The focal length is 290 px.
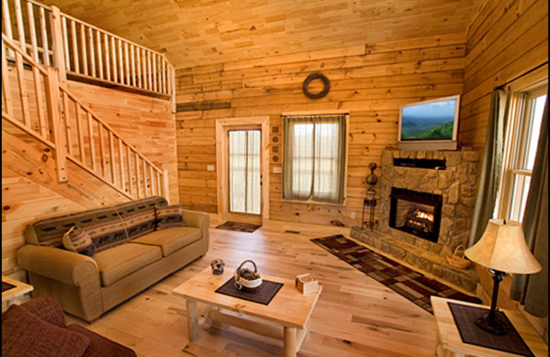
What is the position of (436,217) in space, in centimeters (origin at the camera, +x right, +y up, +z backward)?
(211, -52, -374)

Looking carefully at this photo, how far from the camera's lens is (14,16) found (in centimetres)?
543

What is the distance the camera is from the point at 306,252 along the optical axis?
423 cm

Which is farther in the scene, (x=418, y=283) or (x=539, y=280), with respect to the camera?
(x=418, y=283)

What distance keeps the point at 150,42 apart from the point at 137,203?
128 inches

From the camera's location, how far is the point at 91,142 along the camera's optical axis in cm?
351

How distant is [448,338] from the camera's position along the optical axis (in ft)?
5.92

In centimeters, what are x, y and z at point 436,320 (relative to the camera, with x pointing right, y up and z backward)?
(113, -99, -199)

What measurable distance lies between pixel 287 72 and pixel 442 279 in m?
3.91

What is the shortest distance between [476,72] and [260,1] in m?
3.06

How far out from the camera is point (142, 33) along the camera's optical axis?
514cm

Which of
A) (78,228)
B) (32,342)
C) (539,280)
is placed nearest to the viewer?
(32,342)

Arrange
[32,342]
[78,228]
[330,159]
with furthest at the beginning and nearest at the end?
1. [330,159]
2. [78,228]
3. [32,342]

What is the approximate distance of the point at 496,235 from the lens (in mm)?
1830

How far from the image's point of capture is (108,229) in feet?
10.9

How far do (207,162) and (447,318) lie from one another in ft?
15.8

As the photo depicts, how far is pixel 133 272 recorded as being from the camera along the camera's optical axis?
9.75ft

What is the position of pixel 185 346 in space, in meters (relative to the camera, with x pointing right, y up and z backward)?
(-0.74, -1.40, -2.38)

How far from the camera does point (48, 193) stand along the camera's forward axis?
304 centimetres

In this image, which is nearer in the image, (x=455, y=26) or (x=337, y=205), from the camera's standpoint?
(x=455, y=26)

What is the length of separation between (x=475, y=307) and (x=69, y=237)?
3.58 metres

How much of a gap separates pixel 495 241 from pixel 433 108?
98.1 inches

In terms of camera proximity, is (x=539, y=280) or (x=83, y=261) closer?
(x=539, y=280)
